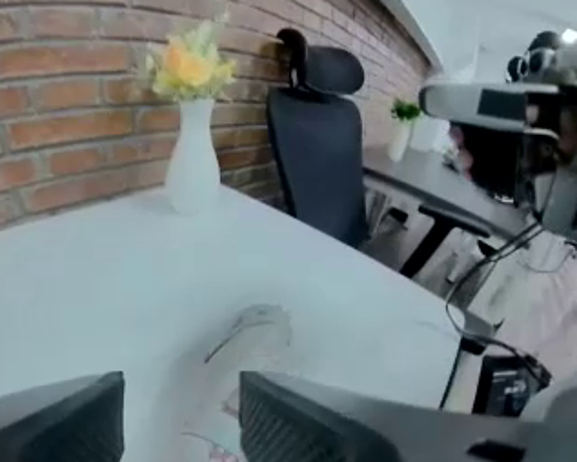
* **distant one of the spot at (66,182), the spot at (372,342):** the spot at (66,182)
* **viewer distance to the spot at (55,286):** 25.7 centimeters
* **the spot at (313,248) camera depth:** 48.3 centimeters
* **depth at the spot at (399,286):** 44.0 centimeters
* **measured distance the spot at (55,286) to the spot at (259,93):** 68.6 centimeters
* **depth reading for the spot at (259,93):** 72.4 centimeters
